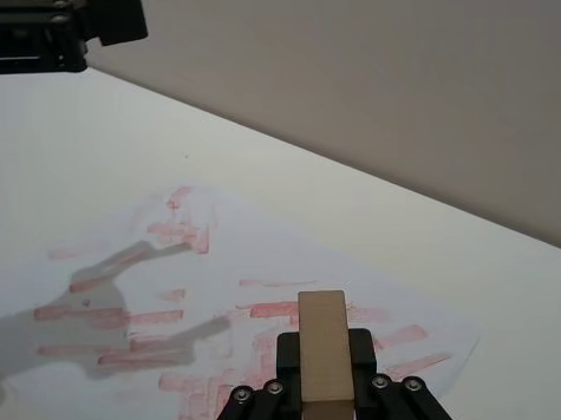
The camera sees the wooden stamp @ [323, 348] at a depth of 0.152 m.
By my estimate, pixel [196, 28] is 0.517 m from the camera.
In this image, the depth of pixel [301, 153] is roughly 0.466 m.
The segment joining pixel [131, 401] and the wooden stamp @ [323, 348] has a length of 0.143 m.
Measured from the camera, pixel [260, 144] is 0.482 m away.
